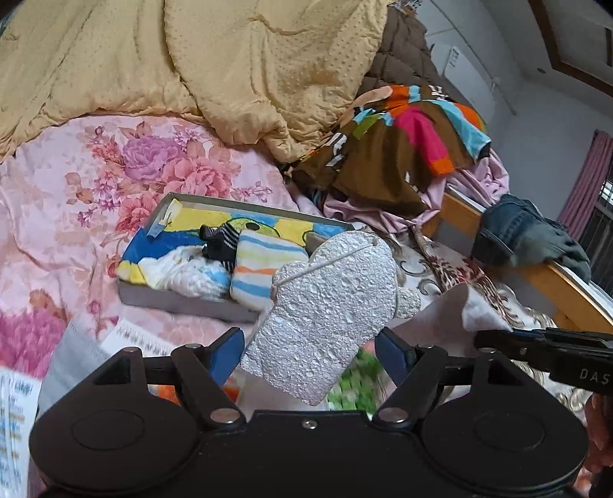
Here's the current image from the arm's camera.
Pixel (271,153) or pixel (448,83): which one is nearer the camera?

pixel (271,153)

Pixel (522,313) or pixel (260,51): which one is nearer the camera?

pixel (522,313)

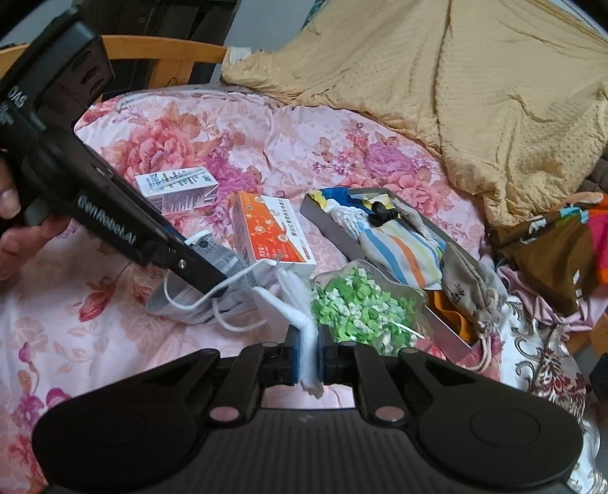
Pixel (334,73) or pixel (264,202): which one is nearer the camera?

pixel (264,202)

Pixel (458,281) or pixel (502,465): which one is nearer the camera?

pixel (502,465)

